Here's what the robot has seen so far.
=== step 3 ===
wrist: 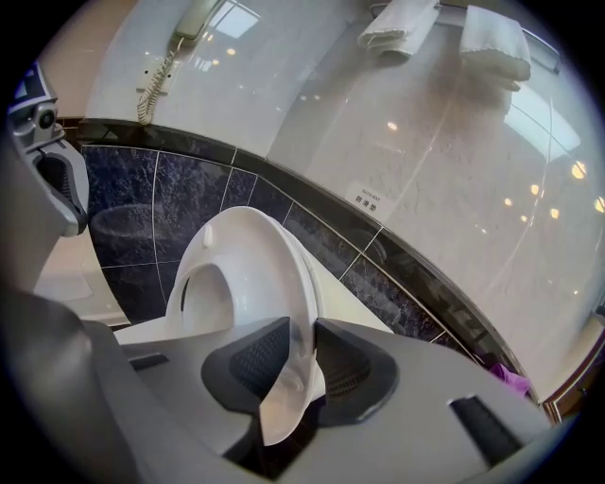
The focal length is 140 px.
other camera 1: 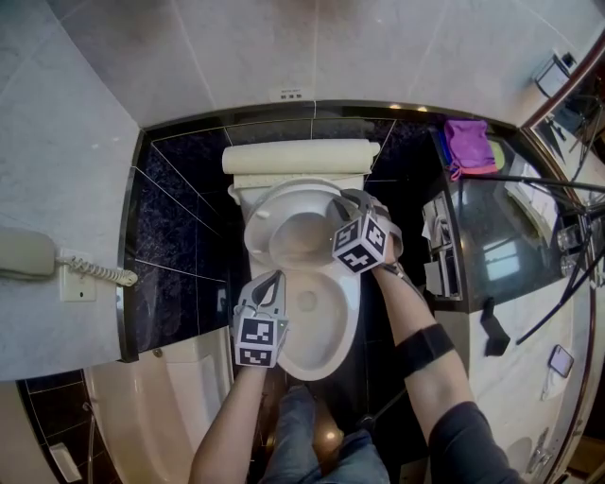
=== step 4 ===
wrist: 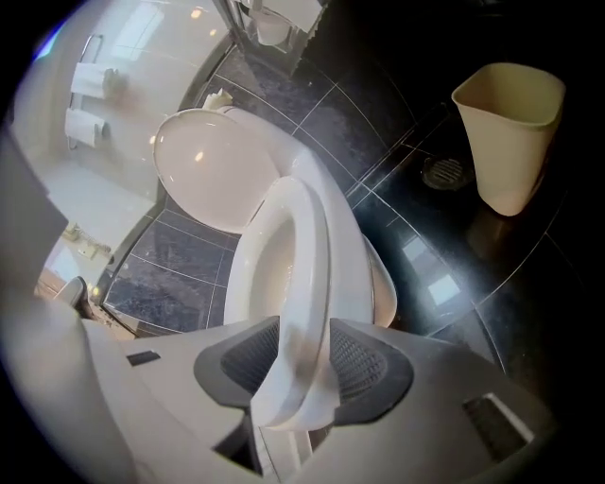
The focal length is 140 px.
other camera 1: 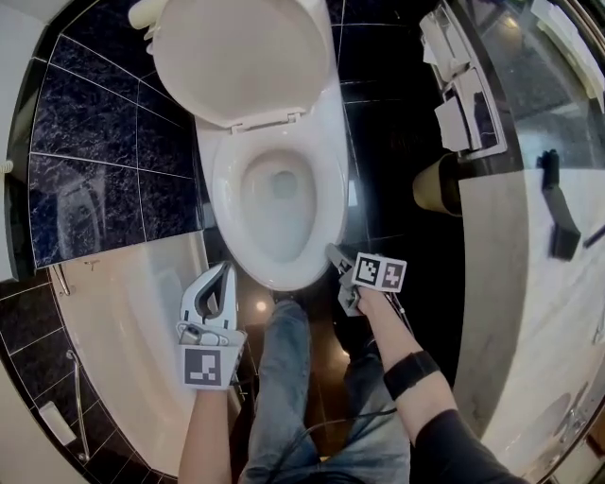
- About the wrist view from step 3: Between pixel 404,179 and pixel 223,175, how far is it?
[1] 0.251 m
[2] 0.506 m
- [2] 0.506 m
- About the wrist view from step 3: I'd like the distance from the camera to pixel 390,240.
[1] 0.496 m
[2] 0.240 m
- [2] 0.240 m
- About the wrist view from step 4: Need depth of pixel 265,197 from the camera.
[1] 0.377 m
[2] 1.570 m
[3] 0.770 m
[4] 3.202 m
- [1] 0.377 m
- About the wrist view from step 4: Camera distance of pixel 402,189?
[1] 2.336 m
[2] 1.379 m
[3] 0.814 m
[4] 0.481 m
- [4] 0.481 m
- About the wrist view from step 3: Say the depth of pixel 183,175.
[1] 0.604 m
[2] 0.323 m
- [2] 0.323 m
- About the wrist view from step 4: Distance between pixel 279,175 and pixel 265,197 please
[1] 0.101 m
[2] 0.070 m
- [2] 0.070 m
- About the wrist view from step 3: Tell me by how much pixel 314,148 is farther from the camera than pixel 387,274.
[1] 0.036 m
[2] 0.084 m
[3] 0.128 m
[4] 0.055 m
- [2] 0.084 m
